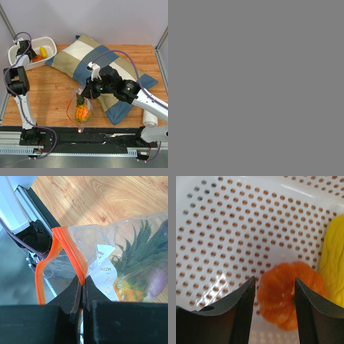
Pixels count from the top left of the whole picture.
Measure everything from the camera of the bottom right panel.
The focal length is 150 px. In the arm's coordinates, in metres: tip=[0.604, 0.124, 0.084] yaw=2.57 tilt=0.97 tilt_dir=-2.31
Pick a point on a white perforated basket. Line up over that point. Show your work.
White perforated basket: at (211, 239)
Going straight down, the gripper lands at: (273, 280)
Offset right in the picture ~ -0.068 m
Offset up in the picture ~ 0.049 m
Picture right, in the arm's axes = (cos(yaw), sin(yaw)) = (cos(2.57), sin(2.57)) = (-0.841, 0.541)
Picture up, in the arm's axes = (-sin(yaw), cos(yaw)) = (-0.541, -0.841)
Move = offset right * picture right + offset up * picture up = -0.068 * (-0.841, 0.541) + 0.049 * (-0.541, -0.841) = (0.031, -0.078) m
Goal = tip + move = (0.604, 0.124) + (0.031, -0.078) = (0.635, 0.046) m
Distance to move = sqrt(0.031**2 + (-0.078)**2) = 0.084 m
Lined up before the move (within 0.02 m)? 0.084 >= 0.02, so no
